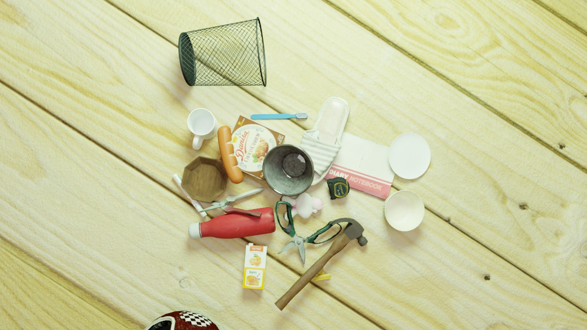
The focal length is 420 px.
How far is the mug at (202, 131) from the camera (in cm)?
117.0
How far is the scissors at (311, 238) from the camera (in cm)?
118.4
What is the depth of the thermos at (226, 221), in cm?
116.8
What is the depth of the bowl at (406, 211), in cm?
119.6
